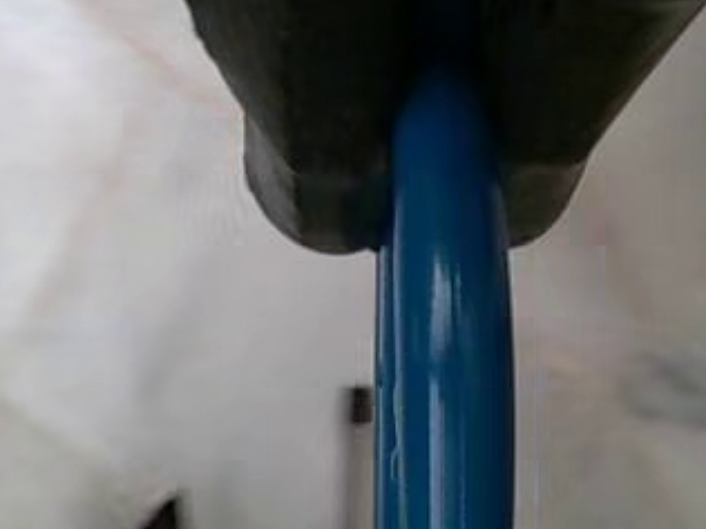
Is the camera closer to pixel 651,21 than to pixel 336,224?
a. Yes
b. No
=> a. Yes
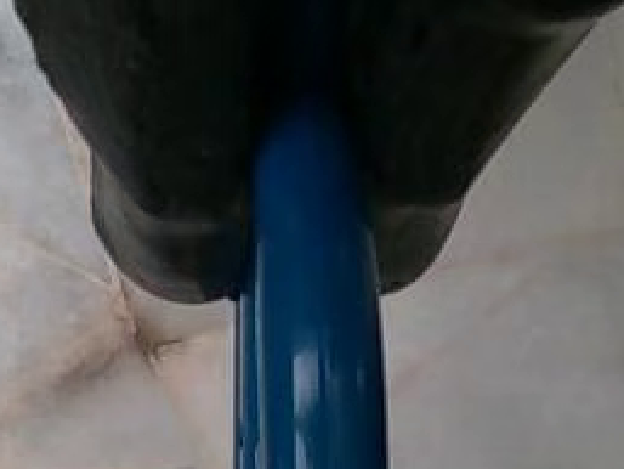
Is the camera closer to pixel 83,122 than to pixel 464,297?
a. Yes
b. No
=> a. Yes
